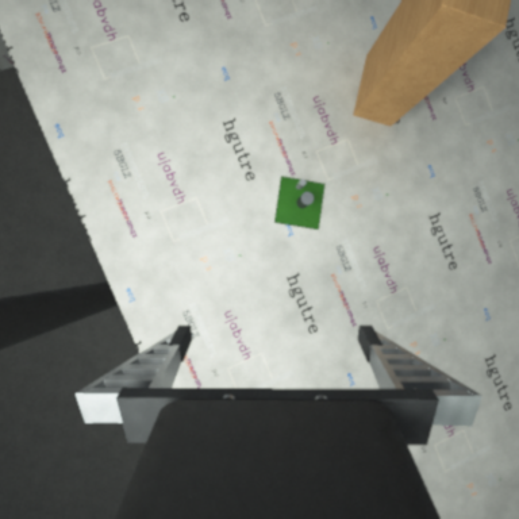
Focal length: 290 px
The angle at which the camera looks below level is 85 degrees.
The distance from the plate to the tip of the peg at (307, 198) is 3.6 cm.
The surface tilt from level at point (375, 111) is 90 degrees.
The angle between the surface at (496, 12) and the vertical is 90 degrees.
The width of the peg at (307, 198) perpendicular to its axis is 2.1 cm.
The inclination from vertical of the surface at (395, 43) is 0 degrees.
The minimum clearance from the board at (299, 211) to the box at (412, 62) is 14.1 cm.
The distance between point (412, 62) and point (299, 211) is 25.7 cm.
